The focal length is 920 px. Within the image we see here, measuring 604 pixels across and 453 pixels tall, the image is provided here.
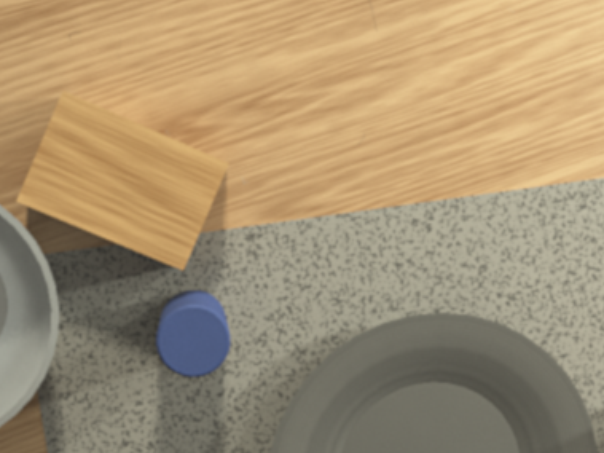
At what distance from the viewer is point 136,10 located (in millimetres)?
415

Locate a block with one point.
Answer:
(121,181)

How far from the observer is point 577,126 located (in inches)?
17.44

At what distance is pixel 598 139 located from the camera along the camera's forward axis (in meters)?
0.445

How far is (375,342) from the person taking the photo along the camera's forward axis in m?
0.423

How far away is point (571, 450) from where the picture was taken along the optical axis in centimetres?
43.9

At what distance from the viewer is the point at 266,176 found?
427 millimetres

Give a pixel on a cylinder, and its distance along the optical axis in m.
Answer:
[193,334], 0.377 m

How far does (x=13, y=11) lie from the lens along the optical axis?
40.9cm

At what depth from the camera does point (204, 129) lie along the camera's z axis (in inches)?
16.62
